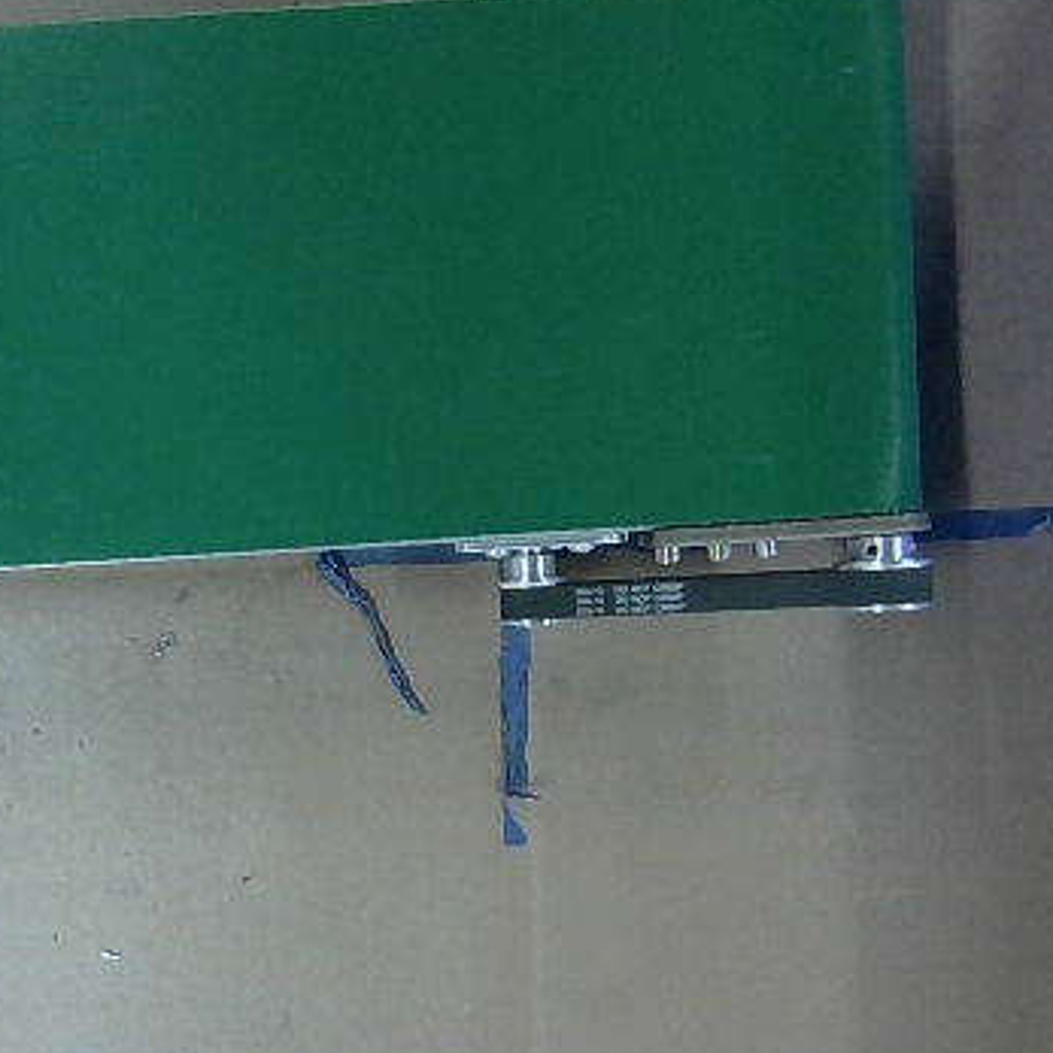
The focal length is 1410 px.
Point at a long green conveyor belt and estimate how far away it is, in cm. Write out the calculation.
Position in the image: (402, 271)
Edges: (144, 19), (176, 552)
Apparent size = √((176 - 144)² + (552 - 19)²) = 534 px
True size ≈ 14.8 cm
Distance from the camera = focal length × true size / apparent size = 1410 × 14.8 / 534 = 39.1 cm
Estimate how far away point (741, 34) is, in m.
0.39
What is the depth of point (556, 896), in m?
0.48
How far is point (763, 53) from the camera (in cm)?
39.1
